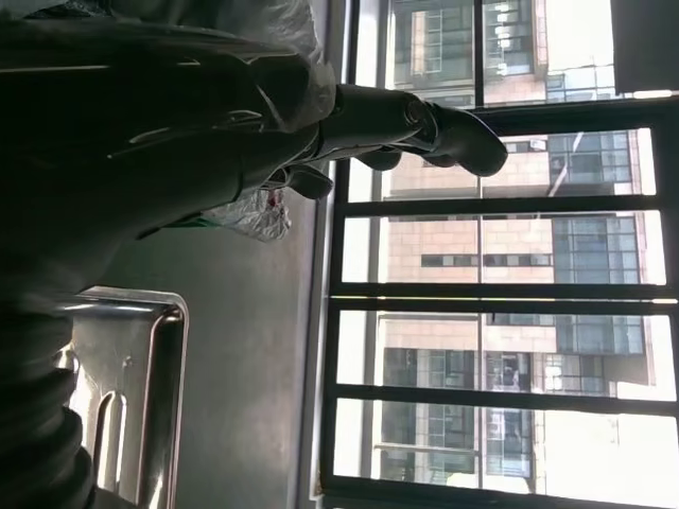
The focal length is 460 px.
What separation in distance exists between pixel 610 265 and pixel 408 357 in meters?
1.36

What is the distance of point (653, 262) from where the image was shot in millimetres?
2524

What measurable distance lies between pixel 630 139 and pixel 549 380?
5.176ft

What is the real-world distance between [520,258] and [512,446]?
3.745ft

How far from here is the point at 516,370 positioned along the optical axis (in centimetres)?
268.1

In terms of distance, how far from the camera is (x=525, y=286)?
2765mm

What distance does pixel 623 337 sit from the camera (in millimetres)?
2511

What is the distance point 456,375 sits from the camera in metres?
2.79

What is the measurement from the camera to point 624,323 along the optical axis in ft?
8.28

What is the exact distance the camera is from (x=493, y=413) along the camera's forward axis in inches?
104.86

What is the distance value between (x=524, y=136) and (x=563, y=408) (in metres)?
1.75

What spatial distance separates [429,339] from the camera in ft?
9.54

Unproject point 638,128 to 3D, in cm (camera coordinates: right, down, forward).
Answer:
(186.4, -78.7, 269.0)

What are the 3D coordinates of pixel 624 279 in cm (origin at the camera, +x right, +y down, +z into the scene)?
(169.1, 14.8, 256.5)

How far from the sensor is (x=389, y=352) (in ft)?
9.75

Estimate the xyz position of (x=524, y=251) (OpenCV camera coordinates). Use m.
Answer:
(1.181, -0.017, 2.824)

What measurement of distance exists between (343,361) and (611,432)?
1654 millimetres

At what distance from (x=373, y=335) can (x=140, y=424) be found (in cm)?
275.2
